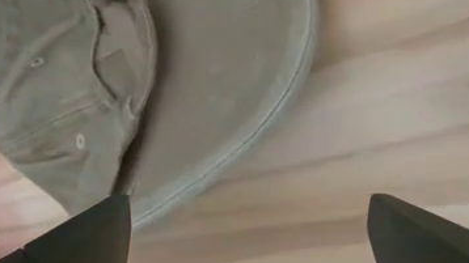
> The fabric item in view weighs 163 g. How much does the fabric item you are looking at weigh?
The fabric item weighs 163 g.
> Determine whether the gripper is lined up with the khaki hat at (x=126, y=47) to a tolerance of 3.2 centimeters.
Nope
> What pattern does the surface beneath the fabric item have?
It has a streaky, wood-grain-like pattern in light beige and brown tones.
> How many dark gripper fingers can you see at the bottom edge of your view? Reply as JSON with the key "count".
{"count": 2}
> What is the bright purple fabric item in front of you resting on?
It's greyish-khaki, not purple; it's on a wood-look surface.
